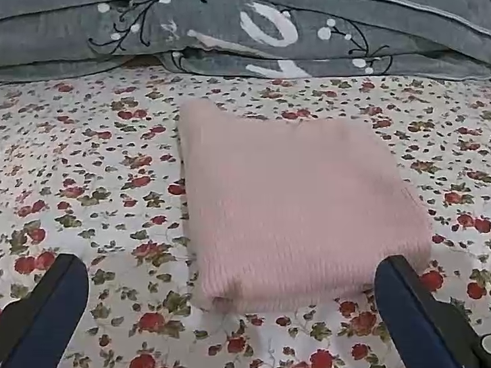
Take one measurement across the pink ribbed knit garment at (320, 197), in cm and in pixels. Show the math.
Physical size ≈ 18.8 cm
Opposite edges: (188, 209), (409, 190)
Size in pixels = √((409 - 188)² + (209 - 190)²) = 222 px
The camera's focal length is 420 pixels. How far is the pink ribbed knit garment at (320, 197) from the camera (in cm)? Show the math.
Depth = focal length × physical size / size in pixels = 420 × 18.8 / 222 = 35.6 cm
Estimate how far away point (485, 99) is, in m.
0.628
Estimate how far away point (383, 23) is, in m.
0.643
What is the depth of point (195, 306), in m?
0.311
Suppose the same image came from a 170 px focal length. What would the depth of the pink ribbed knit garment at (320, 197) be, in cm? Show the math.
Depth = focal length × physical size / size in pixels = 170 × 18.8 / 222 = 14.4 cm
